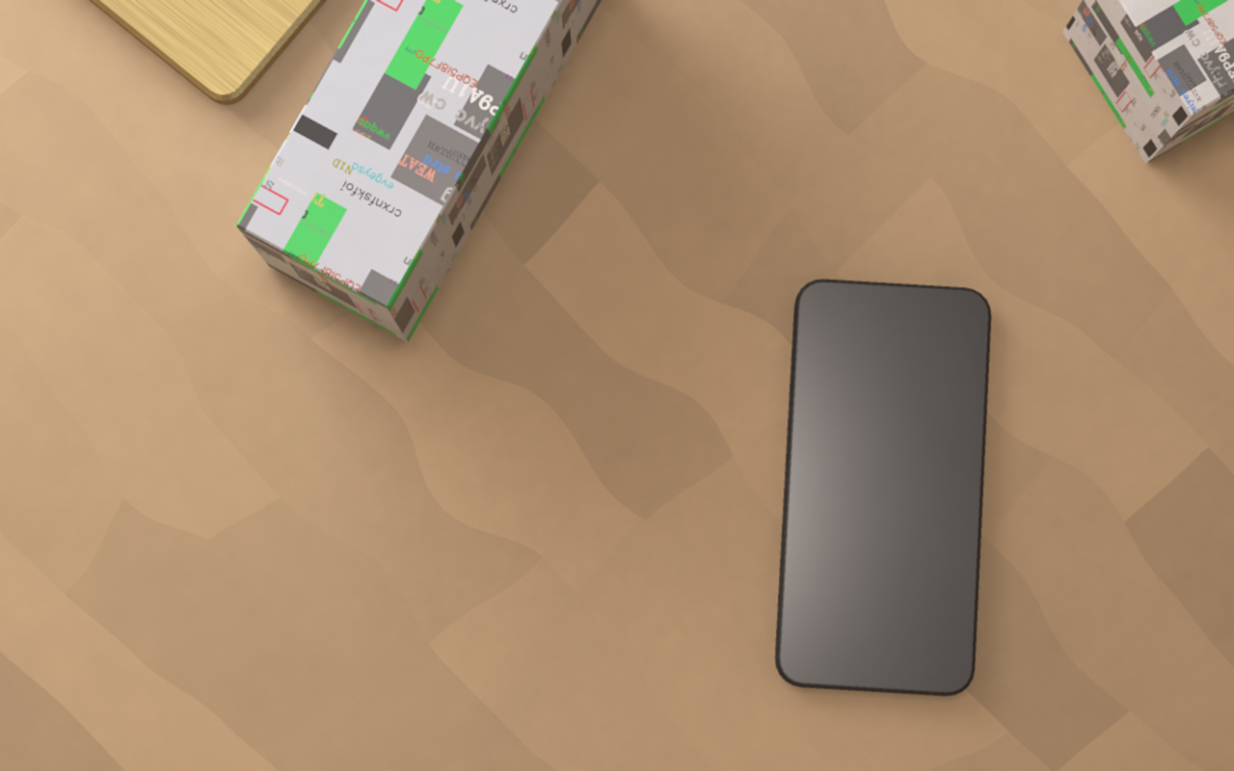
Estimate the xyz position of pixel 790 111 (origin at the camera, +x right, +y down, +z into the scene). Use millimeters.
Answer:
(69, -110, 1111)

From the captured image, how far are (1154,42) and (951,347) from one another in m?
0.148

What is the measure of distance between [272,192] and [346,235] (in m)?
0.032

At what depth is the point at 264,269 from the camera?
110.5 centimetres

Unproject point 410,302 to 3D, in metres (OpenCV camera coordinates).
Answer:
(-0.078, -0.031, 1.050)

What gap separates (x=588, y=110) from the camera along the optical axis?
1112 mm

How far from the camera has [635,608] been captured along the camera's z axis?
1.089m

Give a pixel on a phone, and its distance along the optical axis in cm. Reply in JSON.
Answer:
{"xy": [883, 488], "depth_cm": 108.5}

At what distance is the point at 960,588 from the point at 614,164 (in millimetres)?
216

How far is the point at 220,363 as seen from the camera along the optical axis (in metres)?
1.101

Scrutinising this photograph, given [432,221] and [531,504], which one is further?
[531,504]

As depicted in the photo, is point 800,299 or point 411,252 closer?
point 411,252

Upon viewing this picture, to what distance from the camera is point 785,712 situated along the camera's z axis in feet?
3.556

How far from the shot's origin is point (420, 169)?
1.012m

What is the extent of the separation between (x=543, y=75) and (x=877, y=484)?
20.5 cm

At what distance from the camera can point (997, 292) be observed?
1.102 meters

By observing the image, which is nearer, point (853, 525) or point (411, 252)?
point (411, 252)

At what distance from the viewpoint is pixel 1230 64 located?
1018 mm
